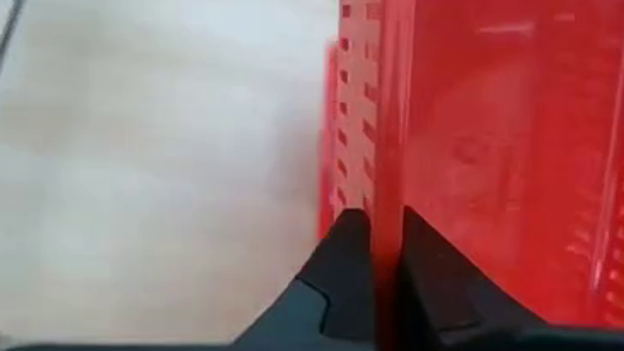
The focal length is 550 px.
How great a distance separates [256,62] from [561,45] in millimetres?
149

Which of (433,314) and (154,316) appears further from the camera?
(154,316)

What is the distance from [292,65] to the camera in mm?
295

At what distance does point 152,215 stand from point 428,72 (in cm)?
14.1

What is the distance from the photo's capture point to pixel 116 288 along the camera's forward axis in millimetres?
245

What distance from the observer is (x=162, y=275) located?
0.825 ft

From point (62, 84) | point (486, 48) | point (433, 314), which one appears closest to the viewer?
point (433, 314)

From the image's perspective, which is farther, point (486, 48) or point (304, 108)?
point (304, 108)

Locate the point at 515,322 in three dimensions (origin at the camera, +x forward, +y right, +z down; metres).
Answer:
(0.063, 0.023, 0.017)

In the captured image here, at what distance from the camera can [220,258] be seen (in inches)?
10.22

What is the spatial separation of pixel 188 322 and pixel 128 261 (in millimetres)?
39

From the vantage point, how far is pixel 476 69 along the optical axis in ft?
0.698

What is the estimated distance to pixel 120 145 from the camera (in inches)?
10.32

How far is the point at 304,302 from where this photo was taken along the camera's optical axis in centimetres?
6.8

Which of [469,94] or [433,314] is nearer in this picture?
[433,314]

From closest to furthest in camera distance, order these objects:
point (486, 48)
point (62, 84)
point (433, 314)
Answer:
1. point (433, 314)
2. point (486, 48)
3. point (62, 84)

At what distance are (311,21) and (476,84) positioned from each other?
0.123m

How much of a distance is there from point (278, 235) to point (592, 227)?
139 mm

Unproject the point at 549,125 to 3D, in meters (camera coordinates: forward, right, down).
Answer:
(0.224, 0.097, -0.021)

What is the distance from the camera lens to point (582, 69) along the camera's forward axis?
0.221 metres

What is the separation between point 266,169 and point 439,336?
218 millimetres

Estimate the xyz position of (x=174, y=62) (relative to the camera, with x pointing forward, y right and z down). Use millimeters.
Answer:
(280, -71, -59)

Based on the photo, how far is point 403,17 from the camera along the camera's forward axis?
86 mm
